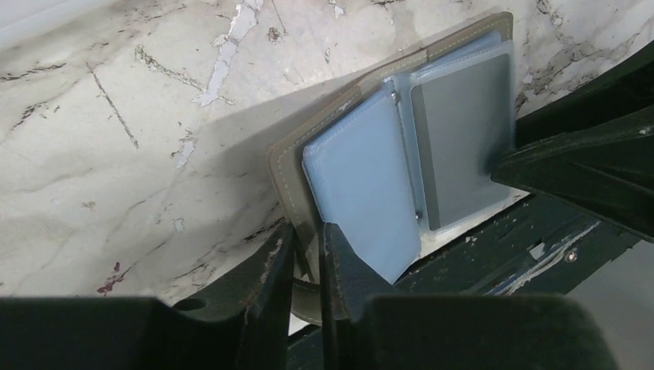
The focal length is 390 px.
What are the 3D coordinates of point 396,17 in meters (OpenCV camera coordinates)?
(0.032, -0.077, 0.176)

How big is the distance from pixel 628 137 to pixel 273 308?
0.532ft

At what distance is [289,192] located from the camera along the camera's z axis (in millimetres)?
145

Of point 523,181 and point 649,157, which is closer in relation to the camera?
point 649,157

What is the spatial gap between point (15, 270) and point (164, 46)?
3.72 inches

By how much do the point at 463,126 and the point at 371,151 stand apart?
0.062 m

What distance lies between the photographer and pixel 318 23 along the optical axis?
0.520ft

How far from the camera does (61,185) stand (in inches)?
5.24

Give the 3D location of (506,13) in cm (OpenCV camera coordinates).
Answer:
(9.6, -9.2, 20.4)

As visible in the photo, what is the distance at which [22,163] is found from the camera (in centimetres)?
12.6

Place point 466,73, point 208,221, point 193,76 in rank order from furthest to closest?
point 466,73, point 208,221, point 193,76

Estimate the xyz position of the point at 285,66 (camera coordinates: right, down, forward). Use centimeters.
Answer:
(-1.7, -4.9, 15.8)

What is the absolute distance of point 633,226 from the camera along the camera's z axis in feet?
0.579

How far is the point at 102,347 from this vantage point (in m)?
0.031

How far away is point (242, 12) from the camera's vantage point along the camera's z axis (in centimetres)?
14.3

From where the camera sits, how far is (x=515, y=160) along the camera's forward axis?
19.2 centimetres

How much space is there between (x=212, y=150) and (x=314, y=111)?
0.156ft

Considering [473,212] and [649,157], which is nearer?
[649,157]

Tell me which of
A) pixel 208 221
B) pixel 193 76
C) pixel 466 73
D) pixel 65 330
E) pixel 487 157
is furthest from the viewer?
pixel 487 157

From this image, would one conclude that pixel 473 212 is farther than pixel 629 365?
No

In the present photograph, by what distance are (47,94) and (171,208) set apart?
2.23 inches

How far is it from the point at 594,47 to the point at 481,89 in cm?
12.6

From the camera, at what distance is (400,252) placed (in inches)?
7.90
